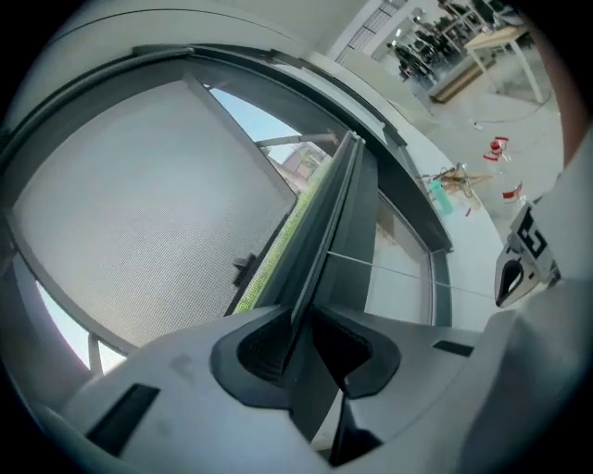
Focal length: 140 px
Relative to the camera, is the point at column 257, row 107 nearer than the point at column 297, row 193? Return a boolean.
true
Compute the depth of the point at column 234, row 273 in camera coordinates. In centimetres, please.
41.5 cm
Quick one: depth of the point at column 194, row 244? In centimetres, please.
34.5 cm
